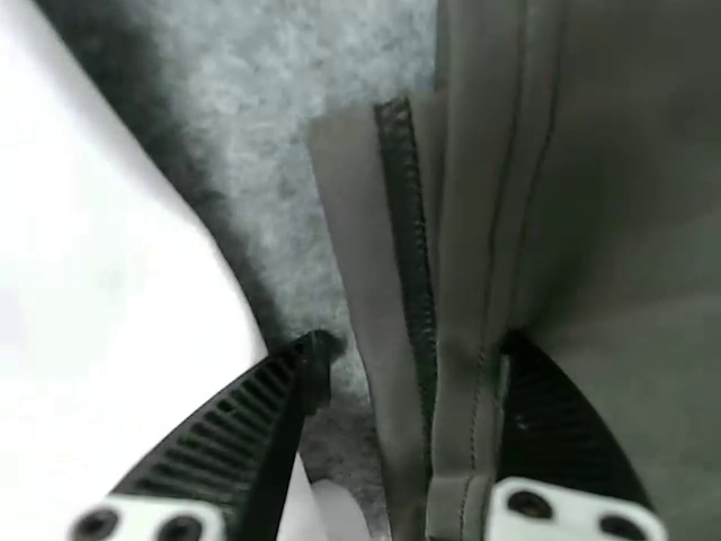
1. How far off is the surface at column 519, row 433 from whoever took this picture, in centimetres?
approximately 8.9 centimeters
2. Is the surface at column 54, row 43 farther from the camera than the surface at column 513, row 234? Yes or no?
no
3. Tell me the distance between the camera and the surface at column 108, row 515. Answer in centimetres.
approximately 7.4 centimeters
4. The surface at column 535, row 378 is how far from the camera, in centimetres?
approximately 10.4 centimeters
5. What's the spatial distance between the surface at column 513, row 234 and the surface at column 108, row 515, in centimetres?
approximately 8.8 centimeters
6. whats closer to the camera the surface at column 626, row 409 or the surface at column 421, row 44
the surface at column 421, row 44
